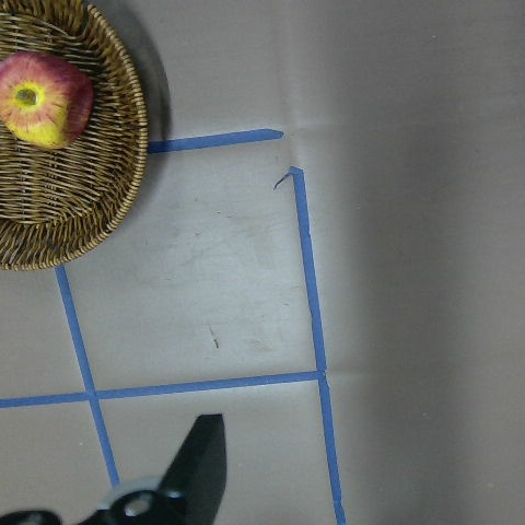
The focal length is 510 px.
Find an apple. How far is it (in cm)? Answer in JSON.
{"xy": [42, 95], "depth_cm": 38.6}
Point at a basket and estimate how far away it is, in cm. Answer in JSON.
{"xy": [48, 205], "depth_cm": 46.1}
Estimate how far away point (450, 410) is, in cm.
51.2
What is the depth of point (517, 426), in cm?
51.5
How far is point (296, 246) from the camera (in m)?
0.472
